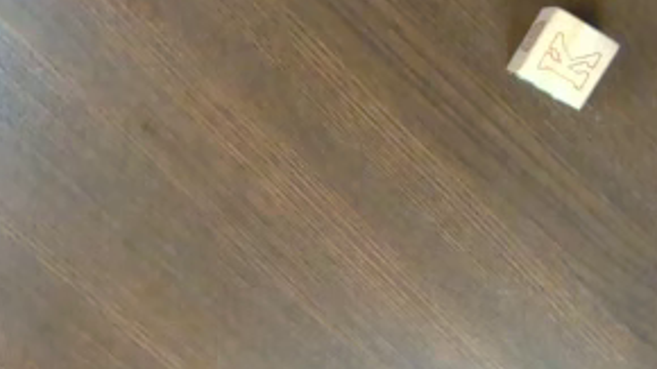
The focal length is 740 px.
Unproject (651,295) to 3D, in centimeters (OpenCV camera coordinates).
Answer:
(15.1, 5.2, 33.5)

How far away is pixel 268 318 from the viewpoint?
35.3 centimetres

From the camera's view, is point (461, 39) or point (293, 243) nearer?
point (461, 39)

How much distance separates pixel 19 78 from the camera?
0.34 metres

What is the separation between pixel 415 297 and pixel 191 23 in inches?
6.35

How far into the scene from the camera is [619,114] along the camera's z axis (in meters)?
0.32

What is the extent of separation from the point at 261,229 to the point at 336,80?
0.254 ft

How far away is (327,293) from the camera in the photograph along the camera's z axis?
0.35 m

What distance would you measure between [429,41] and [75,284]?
0.20 meters

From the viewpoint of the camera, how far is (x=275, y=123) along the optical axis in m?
0.34

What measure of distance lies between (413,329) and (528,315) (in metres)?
0.06

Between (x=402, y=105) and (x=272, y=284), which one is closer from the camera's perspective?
(x=402, y=105)

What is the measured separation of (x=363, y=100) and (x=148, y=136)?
0.10 metres

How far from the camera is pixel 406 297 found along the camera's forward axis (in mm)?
346

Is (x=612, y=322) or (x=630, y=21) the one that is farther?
(x=612, y=322)

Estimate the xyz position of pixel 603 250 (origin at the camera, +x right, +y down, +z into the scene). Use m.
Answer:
(0.127, 0.030, 0.333)

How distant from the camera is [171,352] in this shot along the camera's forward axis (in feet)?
1.18

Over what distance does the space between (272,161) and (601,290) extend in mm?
164

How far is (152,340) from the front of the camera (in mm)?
361

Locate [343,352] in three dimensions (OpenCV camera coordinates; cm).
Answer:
(0.7, 8.1, 35.3)

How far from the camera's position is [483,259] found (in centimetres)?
33.9
